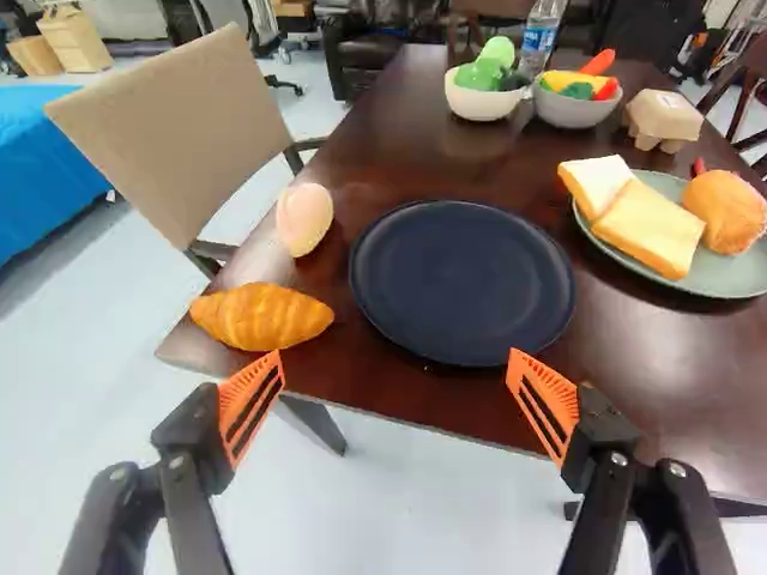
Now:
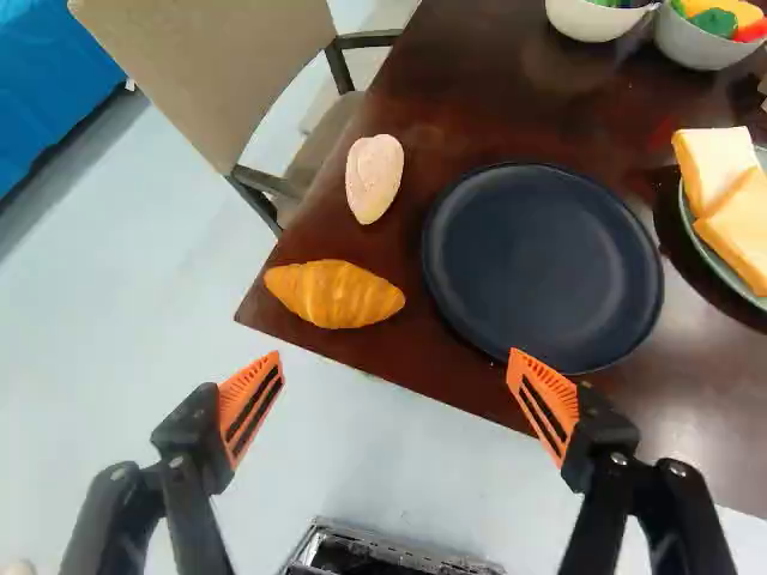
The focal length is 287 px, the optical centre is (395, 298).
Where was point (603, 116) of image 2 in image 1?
[503, 167]
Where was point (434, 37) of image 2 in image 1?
[363, 128]
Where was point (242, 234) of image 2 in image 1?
hidden
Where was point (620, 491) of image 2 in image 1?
on the gripper
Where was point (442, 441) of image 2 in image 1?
[432, 528]
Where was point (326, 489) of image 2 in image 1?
out of view
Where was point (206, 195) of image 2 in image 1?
[174, 286]
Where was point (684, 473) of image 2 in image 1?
on the gripper
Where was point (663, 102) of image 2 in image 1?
[551, 153]
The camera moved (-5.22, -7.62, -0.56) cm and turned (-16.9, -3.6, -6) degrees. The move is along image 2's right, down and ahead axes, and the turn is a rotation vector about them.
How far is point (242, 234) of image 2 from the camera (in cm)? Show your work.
Match in image 1: hidden, so can't triangulate
Depth ≈ 123.0 cm
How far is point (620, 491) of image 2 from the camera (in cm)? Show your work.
Match in image 1: it moves with the camera, so can't triangulate
Depth ≈ 9.3 cm
